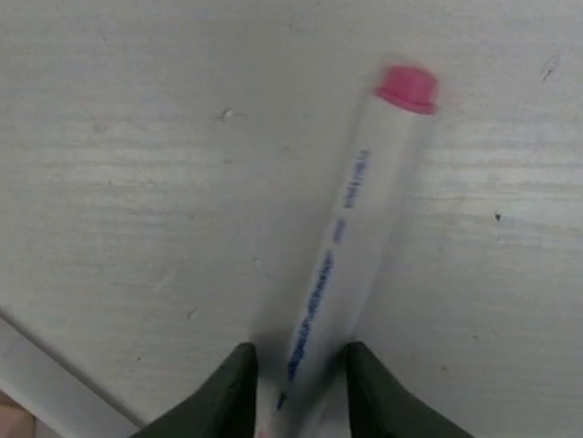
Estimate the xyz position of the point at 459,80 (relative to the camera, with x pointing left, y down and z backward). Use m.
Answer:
(-0.033, -0.027, -0.125)

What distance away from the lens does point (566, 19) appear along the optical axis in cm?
12.0

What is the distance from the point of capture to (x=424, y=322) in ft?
0.47

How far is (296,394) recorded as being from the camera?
5.75 inches

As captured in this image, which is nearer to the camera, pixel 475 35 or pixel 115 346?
pixel 475 35

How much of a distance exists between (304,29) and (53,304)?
84 mm

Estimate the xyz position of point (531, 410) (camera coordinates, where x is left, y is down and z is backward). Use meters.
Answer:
(-0.058, 0.046, -0.148)

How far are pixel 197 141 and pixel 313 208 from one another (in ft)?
0.09

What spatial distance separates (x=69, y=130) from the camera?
13.3 cm

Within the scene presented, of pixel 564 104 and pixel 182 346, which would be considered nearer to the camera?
pixel 564 104

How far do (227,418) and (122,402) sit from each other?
0.07 meters

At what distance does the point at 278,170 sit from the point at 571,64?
6.1 centimetres

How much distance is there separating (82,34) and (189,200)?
0.127ft

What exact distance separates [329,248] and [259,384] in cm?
4.0

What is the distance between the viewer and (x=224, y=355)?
149mm

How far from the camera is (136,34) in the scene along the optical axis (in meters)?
0.13

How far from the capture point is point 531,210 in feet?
0.43

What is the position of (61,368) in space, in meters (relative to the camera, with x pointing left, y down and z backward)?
(0.057, 0.037, -0.153)

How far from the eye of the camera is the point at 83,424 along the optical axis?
0.15m

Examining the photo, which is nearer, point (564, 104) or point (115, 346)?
point (564, 104)

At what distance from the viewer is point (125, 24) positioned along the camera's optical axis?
0.13 metres
